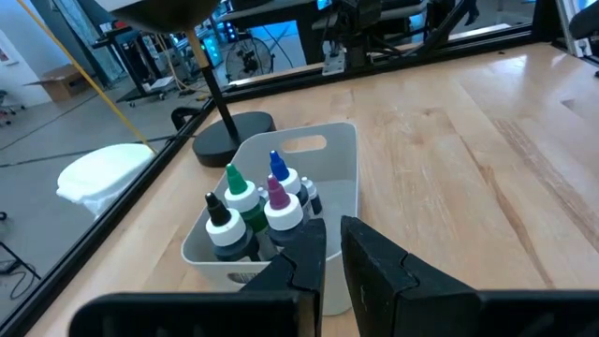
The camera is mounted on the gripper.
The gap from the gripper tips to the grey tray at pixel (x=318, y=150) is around 26.9 cm.
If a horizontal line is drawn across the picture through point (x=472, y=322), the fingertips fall above it.
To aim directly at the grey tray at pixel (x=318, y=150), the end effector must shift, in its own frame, down.
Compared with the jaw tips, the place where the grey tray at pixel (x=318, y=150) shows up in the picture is higher.
